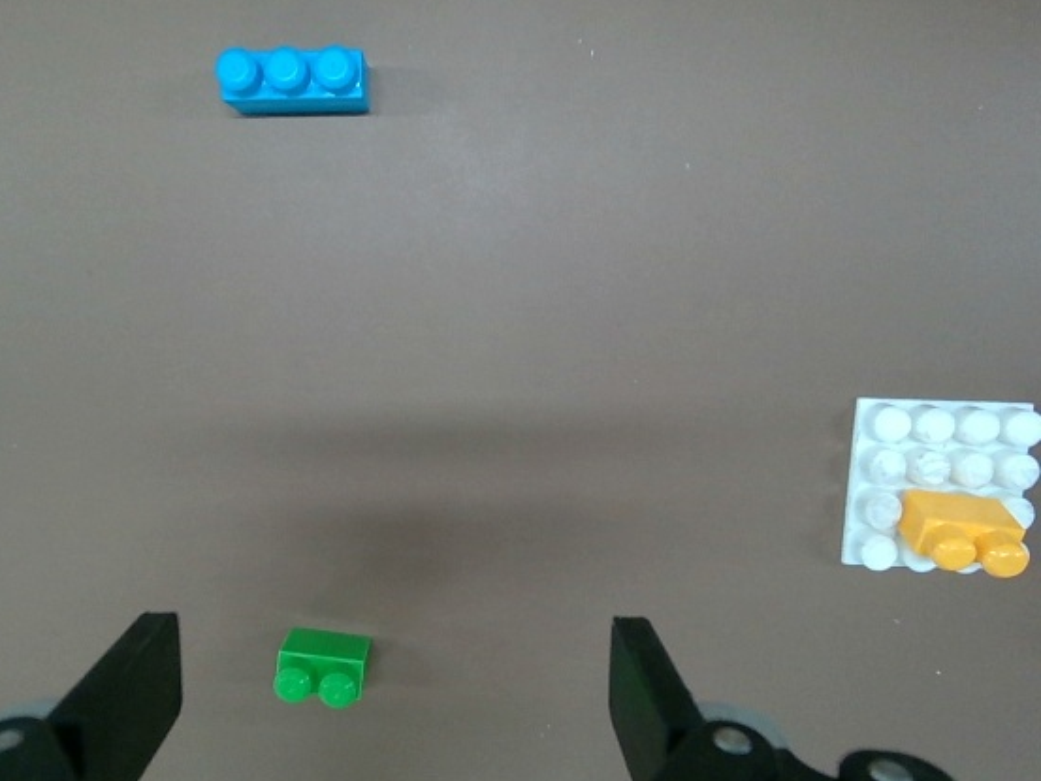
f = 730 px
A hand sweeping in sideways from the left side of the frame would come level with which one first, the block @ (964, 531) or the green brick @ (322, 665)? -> The green brick
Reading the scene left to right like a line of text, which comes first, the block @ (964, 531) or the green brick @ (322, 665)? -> The green brick
